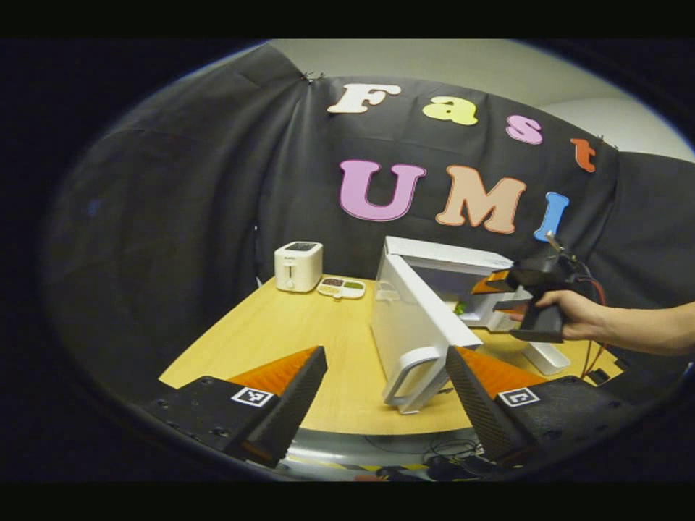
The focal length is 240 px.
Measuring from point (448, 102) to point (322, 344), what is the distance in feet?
3.340

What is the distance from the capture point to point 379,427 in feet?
0.829

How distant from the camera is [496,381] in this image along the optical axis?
85mm

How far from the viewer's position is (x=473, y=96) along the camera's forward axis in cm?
59.4

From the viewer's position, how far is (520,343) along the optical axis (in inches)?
19.16

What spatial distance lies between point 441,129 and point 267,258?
890 mm

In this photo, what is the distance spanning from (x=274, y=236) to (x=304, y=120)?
53.1 centimetres

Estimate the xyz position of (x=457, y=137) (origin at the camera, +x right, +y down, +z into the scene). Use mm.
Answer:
(389, -530, 677)

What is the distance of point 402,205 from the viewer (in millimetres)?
802

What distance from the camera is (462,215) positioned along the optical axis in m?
0.767

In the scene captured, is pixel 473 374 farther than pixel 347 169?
No

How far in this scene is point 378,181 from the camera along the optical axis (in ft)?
2.597

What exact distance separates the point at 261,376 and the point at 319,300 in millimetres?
587

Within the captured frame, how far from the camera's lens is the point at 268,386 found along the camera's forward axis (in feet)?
0.320

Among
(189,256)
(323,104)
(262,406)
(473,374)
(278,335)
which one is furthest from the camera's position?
(323,104)

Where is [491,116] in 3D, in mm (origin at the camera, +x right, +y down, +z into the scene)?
(528, -662, 603)

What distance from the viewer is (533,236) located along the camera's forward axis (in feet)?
2.390

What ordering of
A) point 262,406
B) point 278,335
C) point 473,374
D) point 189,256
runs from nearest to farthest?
point 262,406 < point 473,374 < point 278,335 < point 189,256

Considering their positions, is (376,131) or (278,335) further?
(376,131)

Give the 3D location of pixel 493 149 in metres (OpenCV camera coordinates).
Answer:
(0.538, -0.499, 0.661)

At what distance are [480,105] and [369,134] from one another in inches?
19.12

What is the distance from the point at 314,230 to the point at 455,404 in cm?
78.6

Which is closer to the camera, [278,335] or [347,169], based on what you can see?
[278,335]
